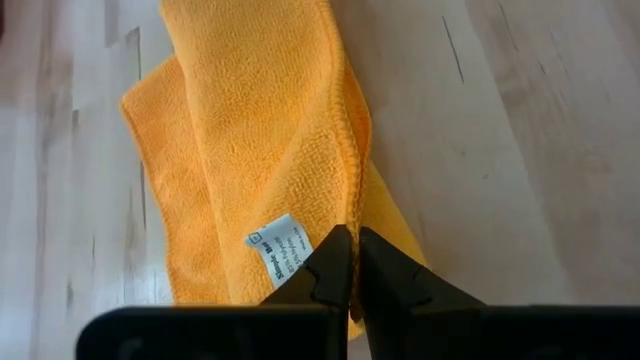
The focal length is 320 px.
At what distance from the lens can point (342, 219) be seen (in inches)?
4.54

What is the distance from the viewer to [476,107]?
142 millimetres

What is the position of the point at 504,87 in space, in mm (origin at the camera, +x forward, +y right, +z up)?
(139, 78, 41)

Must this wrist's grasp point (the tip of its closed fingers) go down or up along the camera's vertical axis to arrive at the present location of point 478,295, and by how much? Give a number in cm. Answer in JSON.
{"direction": "down", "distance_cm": 2.6}

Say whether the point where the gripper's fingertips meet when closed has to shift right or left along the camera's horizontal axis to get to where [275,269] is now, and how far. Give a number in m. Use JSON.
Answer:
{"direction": "left", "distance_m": 0.028}

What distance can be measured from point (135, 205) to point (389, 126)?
18.1 centimetres

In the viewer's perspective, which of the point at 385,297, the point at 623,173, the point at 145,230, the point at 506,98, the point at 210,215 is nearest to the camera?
the point at 385,297

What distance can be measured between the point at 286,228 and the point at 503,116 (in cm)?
10.3

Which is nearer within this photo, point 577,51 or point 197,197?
point 577,51

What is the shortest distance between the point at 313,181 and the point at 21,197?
0.311 m

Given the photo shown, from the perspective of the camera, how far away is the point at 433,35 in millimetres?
156

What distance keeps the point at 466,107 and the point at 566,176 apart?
0.048 meters

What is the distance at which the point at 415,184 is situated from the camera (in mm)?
147

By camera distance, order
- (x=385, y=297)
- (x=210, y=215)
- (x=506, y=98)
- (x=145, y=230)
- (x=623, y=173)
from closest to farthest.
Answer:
1. (x=385, y=297)
2. (x=623, y=173)
3. (x=506, y=98)
4. (x=210, y=215)
5. (x=145, y=230)

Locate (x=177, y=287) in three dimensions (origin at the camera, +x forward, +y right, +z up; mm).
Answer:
(181, -82, -59)

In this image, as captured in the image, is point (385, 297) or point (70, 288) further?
point (70, 288)

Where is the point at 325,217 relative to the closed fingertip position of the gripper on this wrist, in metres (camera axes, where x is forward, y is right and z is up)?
(0.015, -0.009, 0.006)

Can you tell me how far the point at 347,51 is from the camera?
175 mm

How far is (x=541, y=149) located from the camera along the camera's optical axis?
129 millimetres

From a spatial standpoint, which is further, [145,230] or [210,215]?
[145,230]

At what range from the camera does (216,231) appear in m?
0.174

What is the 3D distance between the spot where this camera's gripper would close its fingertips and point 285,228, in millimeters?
28

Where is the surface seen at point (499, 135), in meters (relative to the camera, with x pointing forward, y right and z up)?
(0.137, 0.075, 0.020)

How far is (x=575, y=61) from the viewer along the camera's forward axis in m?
0.130

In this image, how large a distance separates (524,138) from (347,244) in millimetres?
95

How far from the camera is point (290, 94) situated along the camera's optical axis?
15.9cm

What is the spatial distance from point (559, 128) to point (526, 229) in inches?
1.68
